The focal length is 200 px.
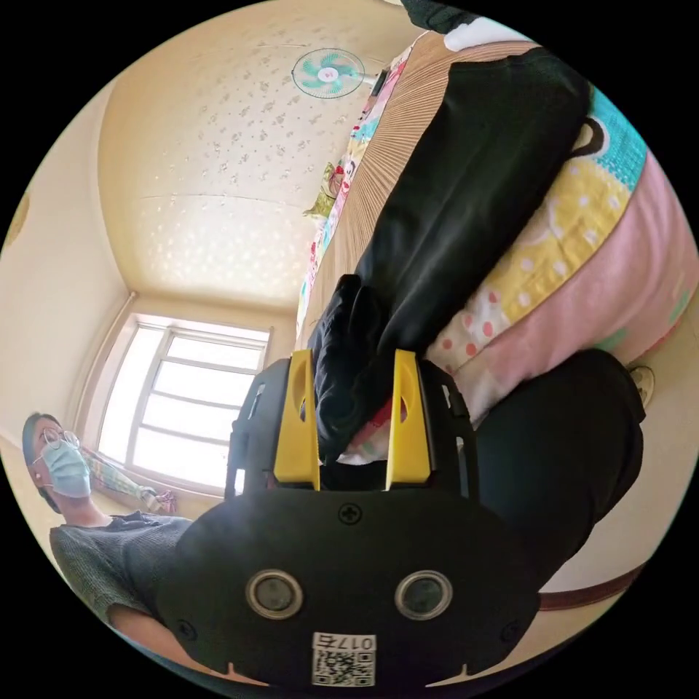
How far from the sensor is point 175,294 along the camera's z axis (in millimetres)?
2028

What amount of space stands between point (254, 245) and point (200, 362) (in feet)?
4.89

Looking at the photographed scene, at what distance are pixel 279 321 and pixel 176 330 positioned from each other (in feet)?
4.80

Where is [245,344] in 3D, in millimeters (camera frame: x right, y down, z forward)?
(-1307, -153, 2373)

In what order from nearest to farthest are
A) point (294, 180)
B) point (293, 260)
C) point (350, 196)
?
point (350, 196), point (294, 180), point (293, 260)

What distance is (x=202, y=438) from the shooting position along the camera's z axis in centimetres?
166.7

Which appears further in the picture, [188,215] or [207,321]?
[207,321]

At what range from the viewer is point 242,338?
237.8 cm

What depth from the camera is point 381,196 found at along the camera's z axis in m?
0.34

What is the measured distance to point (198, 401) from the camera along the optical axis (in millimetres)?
1839

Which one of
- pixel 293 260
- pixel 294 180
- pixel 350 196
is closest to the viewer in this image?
pixel 350 196

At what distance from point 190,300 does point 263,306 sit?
1045 mm

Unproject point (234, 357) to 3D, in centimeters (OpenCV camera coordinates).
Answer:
(-140.3, 2.0, 228.5)

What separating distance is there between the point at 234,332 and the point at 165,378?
1.05 metres

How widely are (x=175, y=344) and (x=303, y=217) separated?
2.22m

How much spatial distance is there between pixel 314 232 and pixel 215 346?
1825 millimetres

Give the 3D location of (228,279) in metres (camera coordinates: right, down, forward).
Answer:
(-1.380, -0.881, 2.002)

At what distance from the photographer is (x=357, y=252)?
0.44 meters

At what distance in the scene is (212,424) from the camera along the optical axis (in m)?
1.78

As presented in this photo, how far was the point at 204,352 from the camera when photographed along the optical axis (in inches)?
85.90

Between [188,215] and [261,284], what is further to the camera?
[261,284]

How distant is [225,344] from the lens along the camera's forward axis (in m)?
2.33

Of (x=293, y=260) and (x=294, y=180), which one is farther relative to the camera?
(x=293, y=260)
